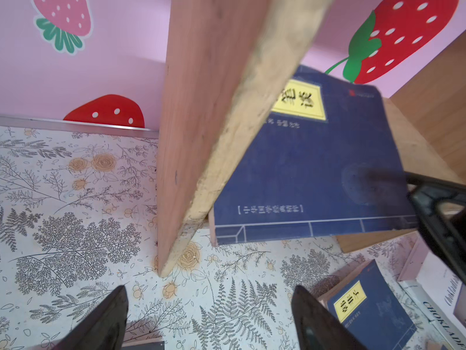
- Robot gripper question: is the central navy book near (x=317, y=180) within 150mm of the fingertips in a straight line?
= Yes
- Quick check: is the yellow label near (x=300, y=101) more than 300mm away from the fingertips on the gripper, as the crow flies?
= No
